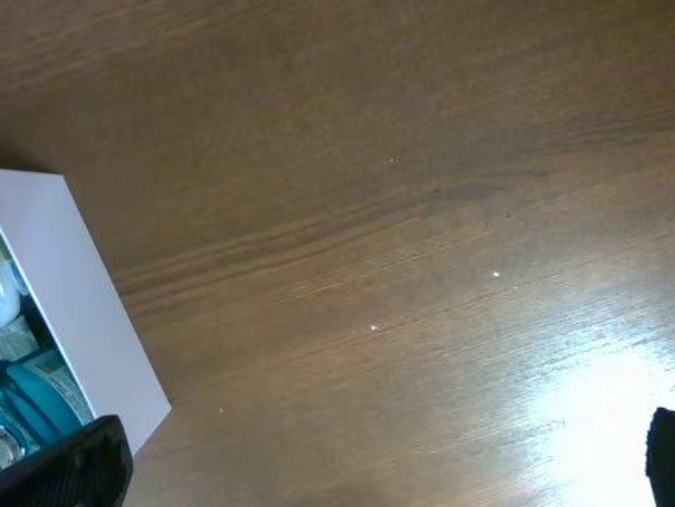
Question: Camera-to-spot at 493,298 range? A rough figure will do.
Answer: approximately 15 inches

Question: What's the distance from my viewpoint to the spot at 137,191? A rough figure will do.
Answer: approximately 15 inches

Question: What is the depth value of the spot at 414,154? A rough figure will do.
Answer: approximately 14 inches

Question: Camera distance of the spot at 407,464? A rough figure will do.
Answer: approximately 15 inches

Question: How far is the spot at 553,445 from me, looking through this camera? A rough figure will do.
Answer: approximately 15 inches

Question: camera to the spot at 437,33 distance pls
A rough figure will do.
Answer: approximately 14 inches

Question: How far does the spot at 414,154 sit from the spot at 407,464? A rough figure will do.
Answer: approximately 10 inches

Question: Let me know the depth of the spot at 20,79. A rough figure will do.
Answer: approximately 14 inches

